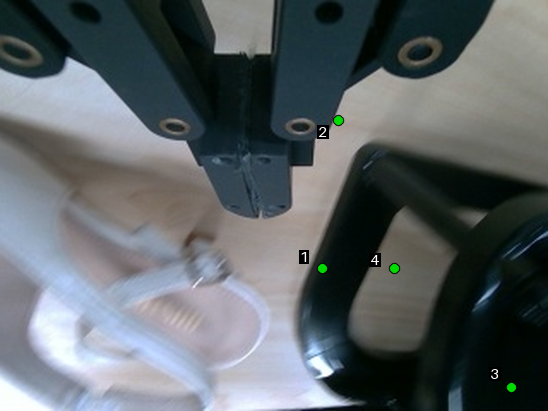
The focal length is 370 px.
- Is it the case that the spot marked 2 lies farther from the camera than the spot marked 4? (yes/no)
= No
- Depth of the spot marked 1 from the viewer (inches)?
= 9.5
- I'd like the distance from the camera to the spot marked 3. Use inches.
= 5.3
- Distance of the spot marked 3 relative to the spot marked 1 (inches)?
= 4.9
